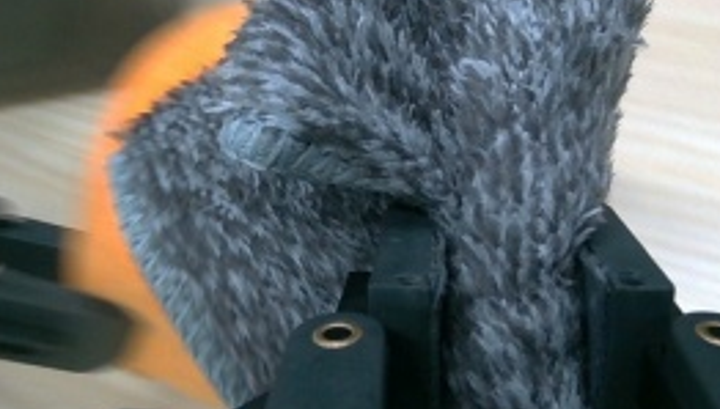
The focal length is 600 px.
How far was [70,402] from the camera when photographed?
0.219 meters

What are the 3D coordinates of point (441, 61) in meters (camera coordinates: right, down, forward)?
(0.013, -0.022, 0.092)

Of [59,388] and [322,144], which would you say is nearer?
[322,144]

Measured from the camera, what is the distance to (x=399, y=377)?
77 mm

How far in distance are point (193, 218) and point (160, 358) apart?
8.3cm

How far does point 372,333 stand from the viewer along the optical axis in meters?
0.072

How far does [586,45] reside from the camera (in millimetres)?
83

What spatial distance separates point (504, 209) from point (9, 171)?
0.932ft

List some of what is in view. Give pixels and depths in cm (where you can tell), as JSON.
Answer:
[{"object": "grey cloth", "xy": [465, 105], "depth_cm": 8.6}, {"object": "orange plush", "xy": [119, 242]}]

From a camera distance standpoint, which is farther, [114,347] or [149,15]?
[149,15]

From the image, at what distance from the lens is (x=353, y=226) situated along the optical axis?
9.8 centimetres

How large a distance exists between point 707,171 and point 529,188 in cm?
18.7

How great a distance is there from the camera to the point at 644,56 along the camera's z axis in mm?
271

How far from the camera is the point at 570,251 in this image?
80mm

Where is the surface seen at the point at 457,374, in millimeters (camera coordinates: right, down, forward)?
(13, 23, 80)

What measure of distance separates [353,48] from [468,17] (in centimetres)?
1.8

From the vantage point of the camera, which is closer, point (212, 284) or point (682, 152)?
point (212, 284)

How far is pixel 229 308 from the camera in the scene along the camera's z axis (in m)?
0.099
